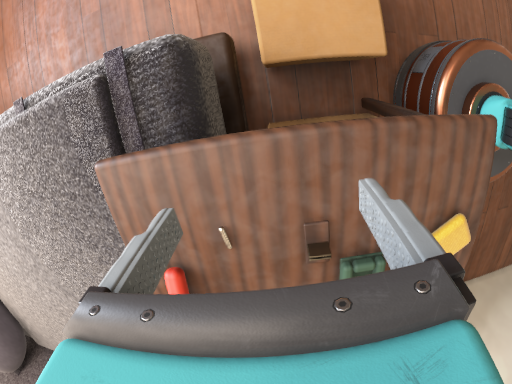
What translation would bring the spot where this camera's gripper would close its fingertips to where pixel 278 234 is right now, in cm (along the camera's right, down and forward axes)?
(4.0, 7.6, 36.6)

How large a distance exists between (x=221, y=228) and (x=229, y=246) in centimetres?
4.5

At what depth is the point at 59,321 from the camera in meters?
1.012

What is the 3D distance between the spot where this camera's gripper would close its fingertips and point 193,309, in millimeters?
96

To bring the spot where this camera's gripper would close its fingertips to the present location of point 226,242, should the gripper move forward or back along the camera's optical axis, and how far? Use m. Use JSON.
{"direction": "forward", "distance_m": 0.368}

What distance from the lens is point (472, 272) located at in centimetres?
154.1

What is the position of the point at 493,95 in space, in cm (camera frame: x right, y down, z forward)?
(82.6, -33.6, 59.4)

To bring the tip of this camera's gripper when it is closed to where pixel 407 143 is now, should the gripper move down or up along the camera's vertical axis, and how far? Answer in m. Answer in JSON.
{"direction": "up", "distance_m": 0.100}

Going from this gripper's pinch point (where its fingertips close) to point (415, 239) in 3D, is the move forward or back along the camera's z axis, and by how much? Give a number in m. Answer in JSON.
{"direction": "back", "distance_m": 0.069}

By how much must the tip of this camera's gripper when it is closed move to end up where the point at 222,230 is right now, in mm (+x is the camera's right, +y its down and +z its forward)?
(-72, 66, 356)

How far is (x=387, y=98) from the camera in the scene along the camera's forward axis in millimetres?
1093

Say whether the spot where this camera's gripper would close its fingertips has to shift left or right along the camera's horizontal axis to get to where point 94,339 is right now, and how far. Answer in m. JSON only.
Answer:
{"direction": "left", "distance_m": 0.050}

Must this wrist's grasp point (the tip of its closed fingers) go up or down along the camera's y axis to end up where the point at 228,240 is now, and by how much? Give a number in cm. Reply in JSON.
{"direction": "down", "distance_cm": 8.8}

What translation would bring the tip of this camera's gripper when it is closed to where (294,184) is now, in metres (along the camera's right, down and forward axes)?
(0.064, -0.024, 0.318)

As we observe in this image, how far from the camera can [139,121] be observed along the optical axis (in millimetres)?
594

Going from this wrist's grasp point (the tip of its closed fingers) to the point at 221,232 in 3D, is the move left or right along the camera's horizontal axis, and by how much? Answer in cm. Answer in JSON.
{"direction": "left", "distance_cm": 7.4}

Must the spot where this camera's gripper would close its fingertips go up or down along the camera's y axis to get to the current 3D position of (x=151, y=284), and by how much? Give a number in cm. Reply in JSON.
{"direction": "down", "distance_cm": 3.5}

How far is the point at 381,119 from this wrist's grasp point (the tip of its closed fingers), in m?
0.370
